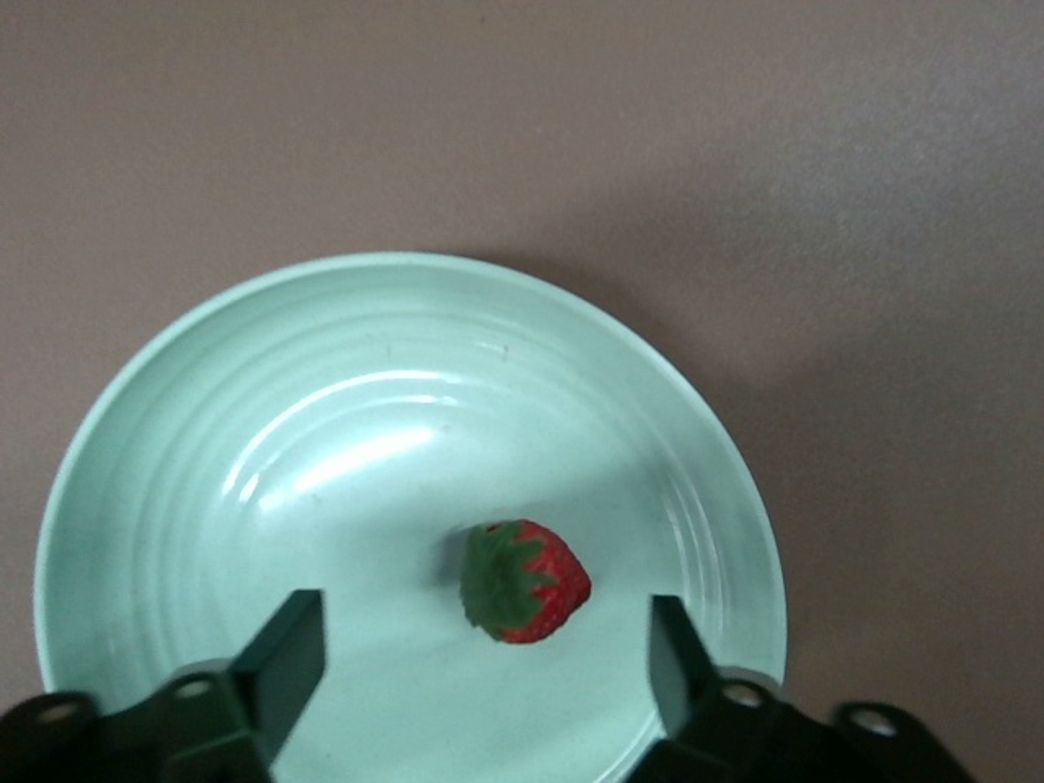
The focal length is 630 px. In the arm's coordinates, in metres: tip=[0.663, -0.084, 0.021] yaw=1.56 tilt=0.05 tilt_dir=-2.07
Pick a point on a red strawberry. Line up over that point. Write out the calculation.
Red strawberry: at (524, 583)
Going straight down, the gripper lands at: (487, 637)
Error right in the picture: about 0.010 m
Error up in the picture: about 0.017 m
Picture right, in the arm's axes = (cos(yaw), sin(yaw)) = (cos(1.56), sin(1.56)) = (0.011, 1.000)
Picture up, in the arm's axes = (-sin(yaw), cos(yaw)) = (-1.000, 0.011)
Move = error right * picture right + error up * picture up = 0.010 * (0.011, 1.000) + 0.017 * (-1.000, 0.011) = (-0.017, 0.010) m
Goal = tip + move = (0.663, -0.084) + (-0.017, 0.010) = (0.646, -0.074) m
Distance to move = sqrt((-0.017)^2 + 0.010^2) = 0.01972 m
Lined up before the move (within 0.02 m)? 0.01972 < 0.02, so yes
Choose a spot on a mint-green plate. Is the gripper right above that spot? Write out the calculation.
Mint-green plate: at (349, 408)
Going straight down, the gripper lands at: (487, 637)
Error right in the picture: about -0.040 m
Error up in the picture: about 0.059 m
Picture right, in the arm's axes = (cos(yaw), sin(yaw)) = (cos(1.56), sin(1.56)) = (0.011, 1.000)
Picture up, in the arm's axes = (-sin(yaw), cos(yaw)) = (-1.000, 0.011)
Move = error right * picture right + error up * picture up = -0.040 * (0.011, 1.000) + 0.059 * (-1.000, 0.011) = (-0.059, -0.039) m
Goal = tip + move = (0.663, -0.084) + (-0.059, -0.039) = (0.604, -0.123) m
Distance to move = sqrt((-0.059)^2 + (-0.039)^2) = 0.071 m
Lined up (within 0.02 m)? 0.071 >= 0.02, so no
